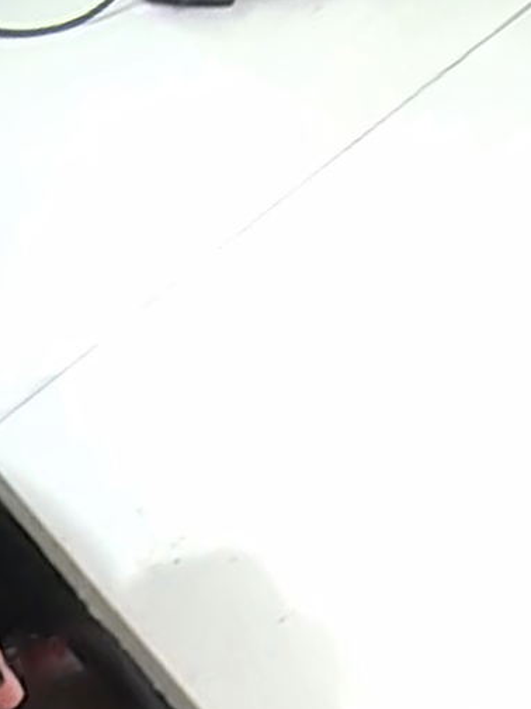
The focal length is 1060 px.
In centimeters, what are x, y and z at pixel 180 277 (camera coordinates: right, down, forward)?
(-4.9, -4.4, 60.3)

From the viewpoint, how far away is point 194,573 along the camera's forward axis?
1.694 ft

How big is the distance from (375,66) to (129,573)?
33.5 cm

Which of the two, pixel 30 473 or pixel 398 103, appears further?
pixel 398 103

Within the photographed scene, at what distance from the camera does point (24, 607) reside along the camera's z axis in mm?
1068

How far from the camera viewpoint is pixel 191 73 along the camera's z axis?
65.8 cm

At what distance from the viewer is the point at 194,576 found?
51.6cm

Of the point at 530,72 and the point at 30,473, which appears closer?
the point at 30,473

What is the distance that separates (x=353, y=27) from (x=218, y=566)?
34.4 cm

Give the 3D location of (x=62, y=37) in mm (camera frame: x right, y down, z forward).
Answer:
(-133, -208, 681)

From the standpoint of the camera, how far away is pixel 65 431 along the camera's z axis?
54.0 cm

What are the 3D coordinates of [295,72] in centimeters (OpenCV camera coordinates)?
(1.8, -17.1, 64.3)

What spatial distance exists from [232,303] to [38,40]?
0.235m

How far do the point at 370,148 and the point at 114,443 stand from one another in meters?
0.234

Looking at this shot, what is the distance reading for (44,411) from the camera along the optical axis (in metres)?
0.545

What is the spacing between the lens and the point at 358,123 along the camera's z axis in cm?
63.1

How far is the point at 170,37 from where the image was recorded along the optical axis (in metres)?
0.677

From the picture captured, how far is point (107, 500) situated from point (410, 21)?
13.72 inches

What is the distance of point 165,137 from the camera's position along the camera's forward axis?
68.3cm

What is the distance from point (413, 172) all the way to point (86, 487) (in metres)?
0.265
